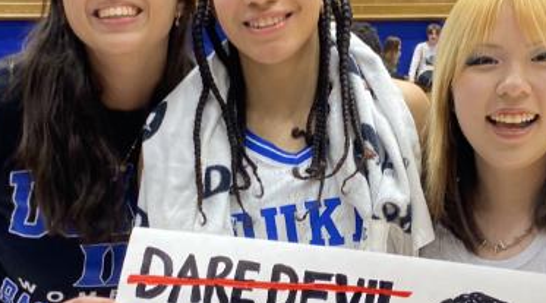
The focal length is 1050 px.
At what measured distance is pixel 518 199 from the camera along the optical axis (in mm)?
1539

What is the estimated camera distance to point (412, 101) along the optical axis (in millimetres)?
1712

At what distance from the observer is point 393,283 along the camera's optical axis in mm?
1449

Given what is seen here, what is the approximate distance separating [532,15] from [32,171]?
0.77m

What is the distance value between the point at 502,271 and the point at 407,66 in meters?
10.7

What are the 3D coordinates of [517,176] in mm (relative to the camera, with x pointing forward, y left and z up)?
(1531, -357, -36)

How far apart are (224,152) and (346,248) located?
0.23 m

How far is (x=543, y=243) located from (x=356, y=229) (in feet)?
0.87

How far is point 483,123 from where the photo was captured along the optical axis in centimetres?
146

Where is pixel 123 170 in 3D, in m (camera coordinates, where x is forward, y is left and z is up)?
(1.62, 0.23, -0.03)

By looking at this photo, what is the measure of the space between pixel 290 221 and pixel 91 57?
17.5 inches

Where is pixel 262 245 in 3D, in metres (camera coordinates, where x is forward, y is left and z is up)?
(1.46, 0.01, -0.13)

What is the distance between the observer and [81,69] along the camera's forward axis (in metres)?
1.64

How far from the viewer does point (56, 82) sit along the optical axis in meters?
1.61

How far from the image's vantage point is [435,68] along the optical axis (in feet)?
4.98

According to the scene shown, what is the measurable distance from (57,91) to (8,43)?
10.3m

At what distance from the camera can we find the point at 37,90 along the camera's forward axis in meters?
1.61

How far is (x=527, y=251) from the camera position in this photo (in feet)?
4.86
